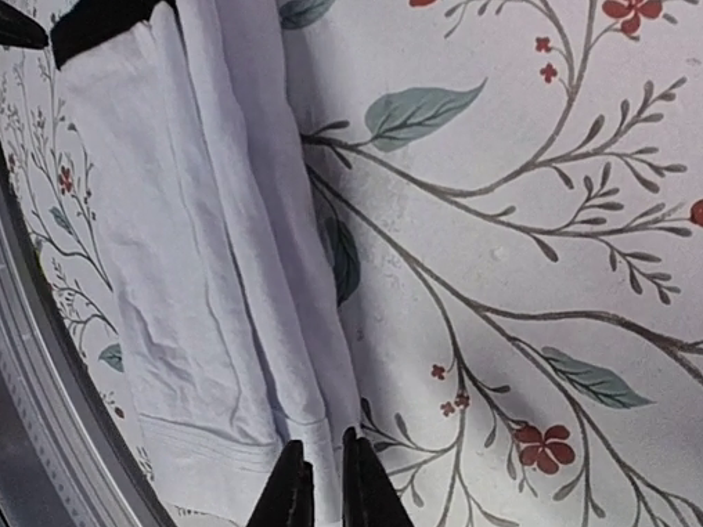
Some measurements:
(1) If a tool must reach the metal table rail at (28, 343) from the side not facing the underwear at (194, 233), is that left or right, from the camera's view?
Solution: Left
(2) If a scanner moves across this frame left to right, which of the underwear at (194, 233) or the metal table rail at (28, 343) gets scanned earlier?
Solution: The metal table rail
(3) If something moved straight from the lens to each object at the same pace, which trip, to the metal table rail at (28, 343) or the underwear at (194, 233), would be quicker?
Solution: The underwear
